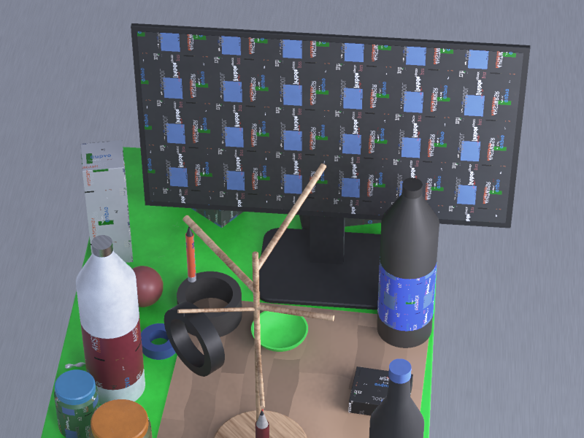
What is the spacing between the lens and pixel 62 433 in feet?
9.105

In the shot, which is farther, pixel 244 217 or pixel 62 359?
pixel 244 217

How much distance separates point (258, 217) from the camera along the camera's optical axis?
3.130 m

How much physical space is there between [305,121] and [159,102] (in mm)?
225

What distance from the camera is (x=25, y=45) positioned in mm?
4623

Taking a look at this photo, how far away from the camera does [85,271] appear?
267.2cm

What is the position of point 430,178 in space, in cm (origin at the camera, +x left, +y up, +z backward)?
(-21.6, 6.3, -287.1)

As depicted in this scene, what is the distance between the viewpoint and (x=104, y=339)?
8.928 ft

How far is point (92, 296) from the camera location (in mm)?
2667

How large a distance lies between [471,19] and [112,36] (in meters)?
0.912

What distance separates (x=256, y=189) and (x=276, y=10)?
6.124ft

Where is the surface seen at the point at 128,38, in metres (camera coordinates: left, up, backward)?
(0.413, 0.456, -4.643)

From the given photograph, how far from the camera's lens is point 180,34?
272.2cm

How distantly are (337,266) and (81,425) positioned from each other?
1.750ft

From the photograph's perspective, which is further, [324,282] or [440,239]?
[440,239]

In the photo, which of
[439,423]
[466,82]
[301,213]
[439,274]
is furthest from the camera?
[439,274]

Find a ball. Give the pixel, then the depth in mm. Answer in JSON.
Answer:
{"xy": [147, 285], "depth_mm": 2935}

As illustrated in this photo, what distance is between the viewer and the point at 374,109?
278.5 cm
